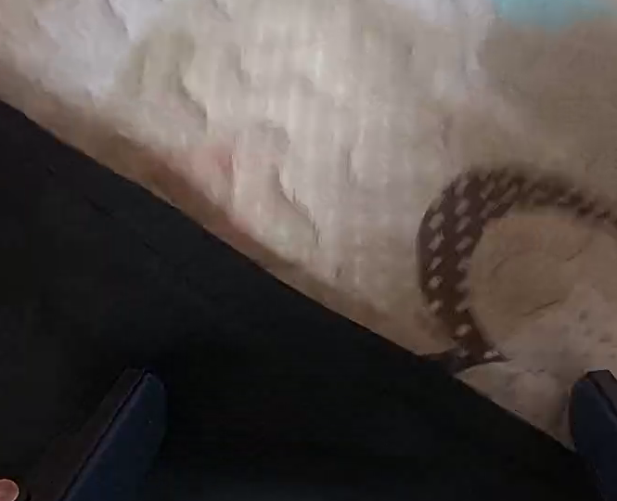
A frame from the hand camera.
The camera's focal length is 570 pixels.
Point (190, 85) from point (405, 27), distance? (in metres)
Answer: around 0.061 metres
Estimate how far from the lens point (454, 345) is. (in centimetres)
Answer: around 11.5 centimetres
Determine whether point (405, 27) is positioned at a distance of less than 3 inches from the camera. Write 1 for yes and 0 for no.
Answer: 0
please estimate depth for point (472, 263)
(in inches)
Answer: around 4.8 inches
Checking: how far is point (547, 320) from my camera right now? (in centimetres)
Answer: around 11.6 centimetres
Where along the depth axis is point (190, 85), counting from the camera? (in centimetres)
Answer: around 14.0 centimetres
